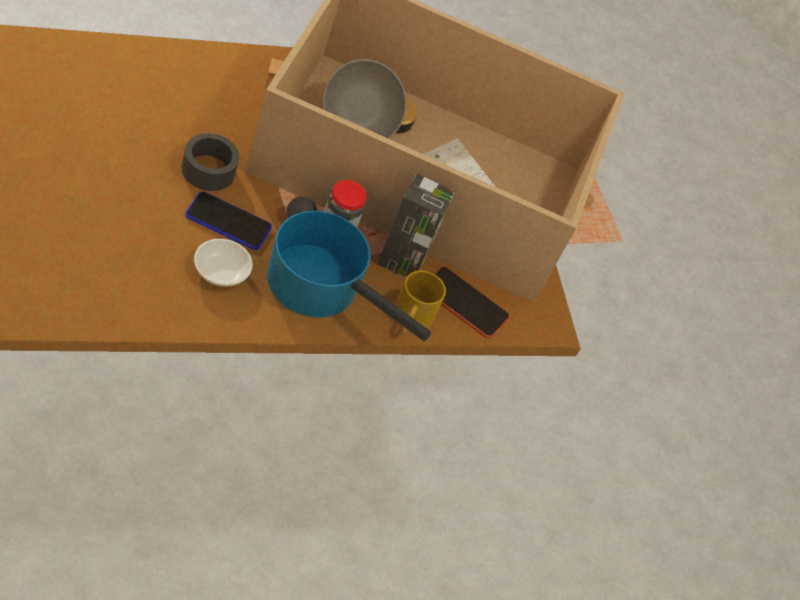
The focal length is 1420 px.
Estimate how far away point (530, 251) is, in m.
2.578
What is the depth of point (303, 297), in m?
2.467
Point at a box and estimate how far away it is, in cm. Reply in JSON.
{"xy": [415, 226], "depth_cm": 251.8}
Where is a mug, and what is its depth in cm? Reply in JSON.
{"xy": [421, 297], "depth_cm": 259.2}
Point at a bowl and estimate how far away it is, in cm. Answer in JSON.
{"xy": [223, 262], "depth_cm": 252.7}
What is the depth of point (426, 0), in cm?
457.8
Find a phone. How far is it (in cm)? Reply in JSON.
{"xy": [471, 305], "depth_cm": 261.3}
